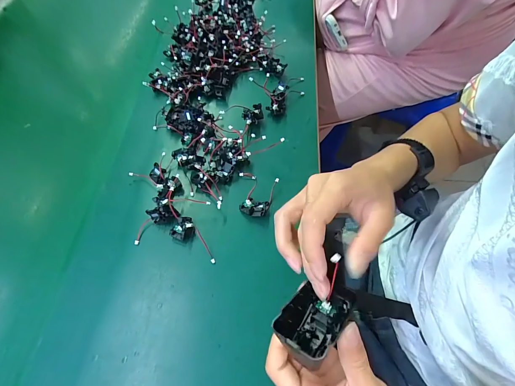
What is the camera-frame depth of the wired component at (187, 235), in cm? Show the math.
Edges: (169, 231), (216, 261)
True size parallel to the image plane ≈ 6.6 cm
Size in the image = √((216 - 169)² + (261 - 231)²) = 56 px
Focal length ≈ 280 px
Depth = focal length × true size / size in the image = 280 × 6.6 / 56 = 33.0 cm
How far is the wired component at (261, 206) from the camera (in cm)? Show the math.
Edges: (277, 177), (248, 216)
True size parallel to the image plane ≈ 6.4 cm
Size in the image = √((277 - 248)² + (216 - 177)²) = 49 px
Depth = focal length × true size / size in the image = 280 × 6.4 / 49 = 36.6 cm
